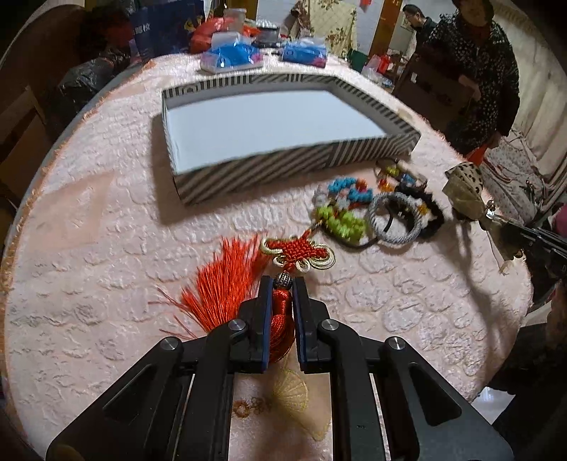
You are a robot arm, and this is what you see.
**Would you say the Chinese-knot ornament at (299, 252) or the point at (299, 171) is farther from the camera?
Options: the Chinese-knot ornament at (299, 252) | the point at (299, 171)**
the point at (299, 171)

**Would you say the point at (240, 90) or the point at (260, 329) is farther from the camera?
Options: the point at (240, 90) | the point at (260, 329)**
the point at (240, 90)

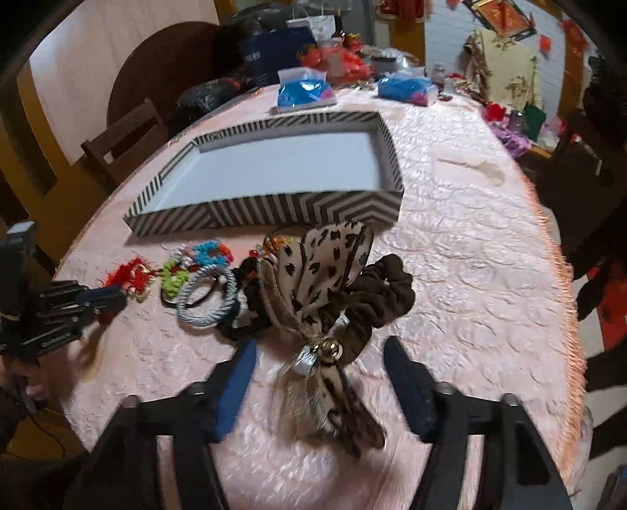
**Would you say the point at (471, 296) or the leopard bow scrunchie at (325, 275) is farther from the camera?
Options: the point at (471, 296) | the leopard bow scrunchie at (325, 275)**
the point at (471, 296)

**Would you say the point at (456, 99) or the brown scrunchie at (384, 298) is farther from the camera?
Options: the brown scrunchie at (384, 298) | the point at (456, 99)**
the point at (456, 99)

